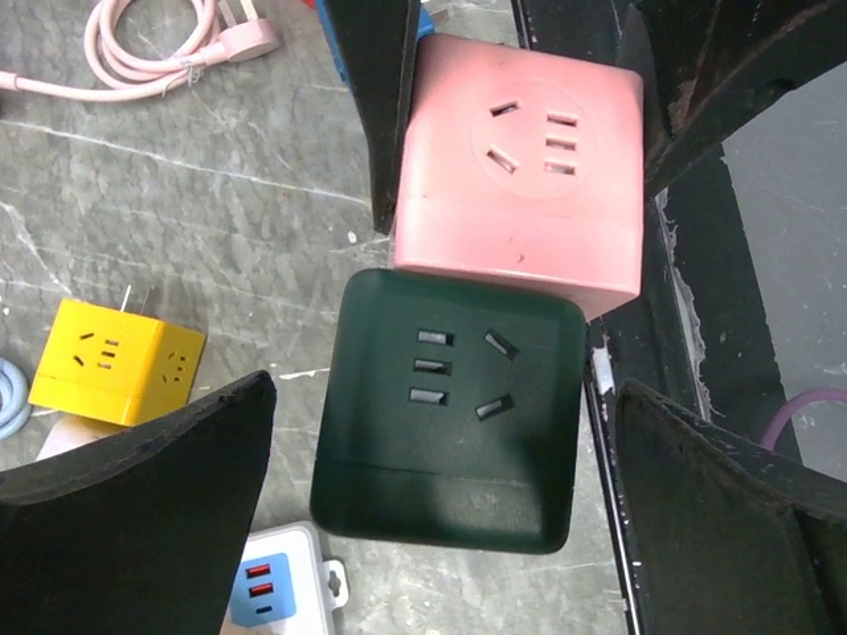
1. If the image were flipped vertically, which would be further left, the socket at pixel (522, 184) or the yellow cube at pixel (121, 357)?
the yellow cube
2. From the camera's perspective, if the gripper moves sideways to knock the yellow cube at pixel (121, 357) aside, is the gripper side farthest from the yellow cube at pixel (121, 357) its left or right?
right
